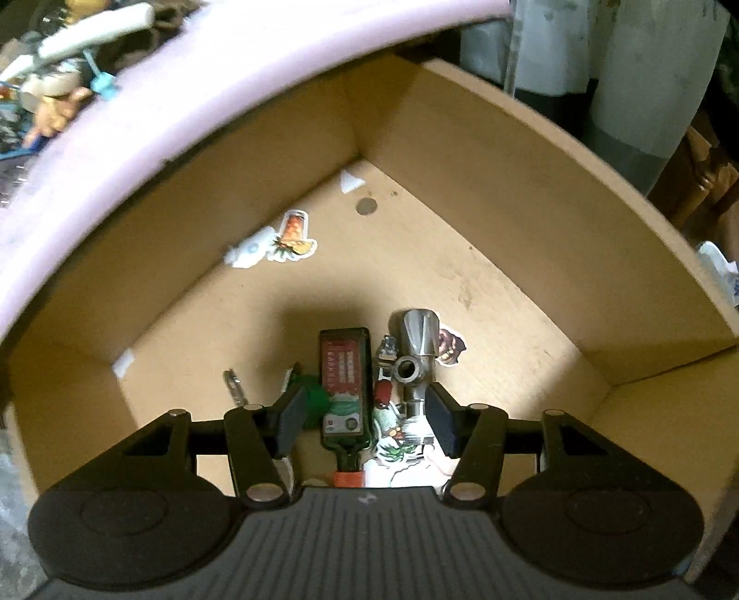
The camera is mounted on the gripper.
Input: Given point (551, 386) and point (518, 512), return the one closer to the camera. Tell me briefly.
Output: Pretty sure it's point (518, 512).
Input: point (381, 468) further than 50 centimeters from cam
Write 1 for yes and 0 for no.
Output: 0
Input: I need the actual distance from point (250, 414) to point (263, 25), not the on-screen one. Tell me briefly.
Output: About 17.7 centimeters apart.
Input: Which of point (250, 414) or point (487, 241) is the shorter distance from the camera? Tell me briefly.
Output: point (250, 414)
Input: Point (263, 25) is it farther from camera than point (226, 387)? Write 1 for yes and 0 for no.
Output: 0
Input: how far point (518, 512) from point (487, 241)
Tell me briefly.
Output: Best guess: 24.0 centimeters.
